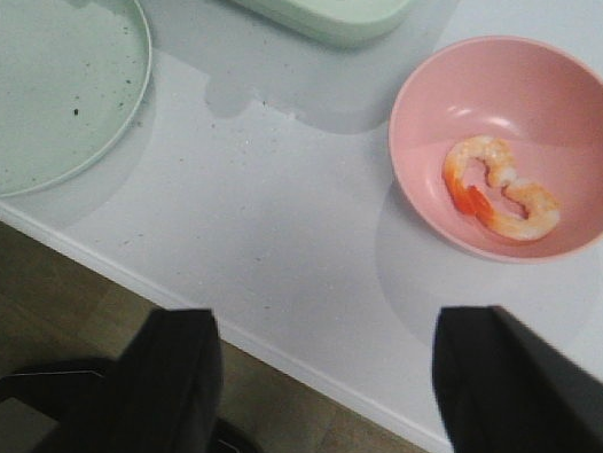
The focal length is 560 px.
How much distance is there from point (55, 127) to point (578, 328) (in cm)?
34.2

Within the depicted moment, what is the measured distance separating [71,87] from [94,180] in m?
0.066

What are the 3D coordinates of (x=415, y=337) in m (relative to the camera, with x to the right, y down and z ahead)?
(0.066, 0.064, 0.331)

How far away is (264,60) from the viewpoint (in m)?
0.383

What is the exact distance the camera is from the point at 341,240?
34.8 cm

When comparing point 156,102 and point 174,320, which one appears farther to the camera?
point 156,102

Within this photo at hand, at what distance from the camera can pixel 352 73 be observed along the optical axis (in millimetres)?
381

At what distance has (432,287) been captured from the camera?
1.115 feet

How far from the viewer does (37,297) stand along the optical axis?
1.140m

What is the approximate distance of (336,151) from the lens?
0.365 meters

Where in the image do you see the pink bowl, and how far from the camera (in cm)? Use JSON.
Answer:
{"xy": [587, 108], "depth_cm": 32.4}

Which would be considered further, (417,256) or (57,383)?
(57,383)

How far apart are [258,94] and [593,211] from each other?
21.7 cm

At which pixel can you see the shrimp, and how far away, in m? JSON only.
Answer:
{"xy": [499, 189], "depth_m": 0.348}

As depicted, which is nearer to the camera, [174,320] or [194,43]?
[174,320]

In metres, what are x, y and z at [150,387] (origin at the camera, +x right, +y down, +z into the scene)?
(-0.023, 0.024, 0.088)

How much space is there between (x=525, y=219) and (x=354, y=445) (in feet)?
2.765

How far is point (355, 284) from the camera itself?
0.340m

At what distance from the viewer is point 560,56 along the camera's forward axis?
318 millimetres
